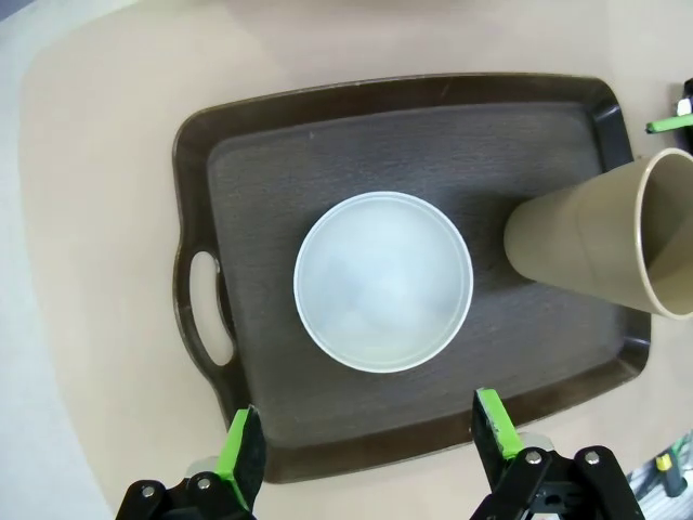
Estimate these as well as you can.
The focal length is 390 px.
Q: Compute the norm of the vector from the spot at 156,264 to the spot at 125,367. Answer in centimetres. Roughly is fine. Format: JSON
A: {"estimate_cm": 8}
Q: Does the spot at 287,501 sit beyond the 21cm mark from the camera? Format: JSON
A: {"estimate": true}
Q: Work out how far the white bowl seen at 383,281 is from the camera's viewpoint. Answer in centimetres. Roughly is fine. Format: JSON
A: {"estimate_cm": 27}
